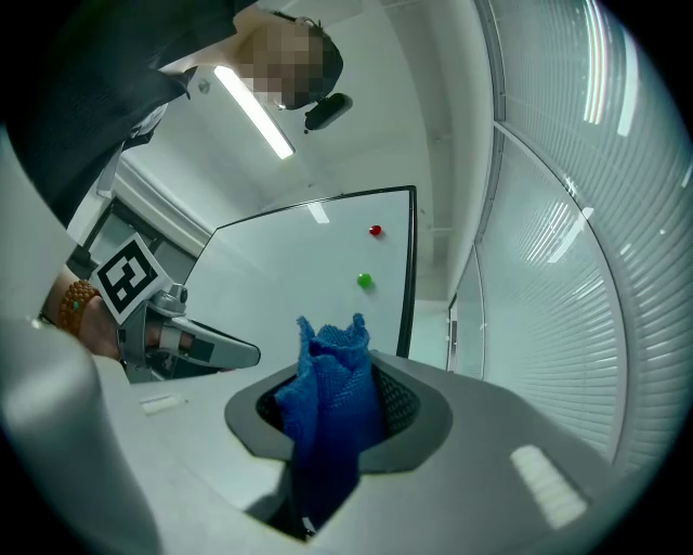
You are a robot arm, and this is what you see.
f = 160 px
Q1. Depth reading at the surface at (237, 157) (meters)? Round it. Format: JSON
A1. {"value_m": 1.9}

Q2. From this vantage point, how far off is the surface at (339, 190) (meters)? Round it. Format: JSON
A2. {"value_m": 2.3}

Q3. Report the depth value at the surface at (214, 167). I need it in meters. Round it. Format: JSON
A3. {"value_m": 1.8}

